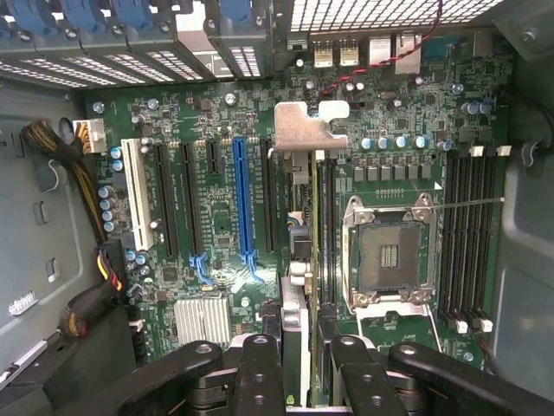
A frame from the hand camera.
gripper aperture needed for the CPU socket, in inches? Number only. 3
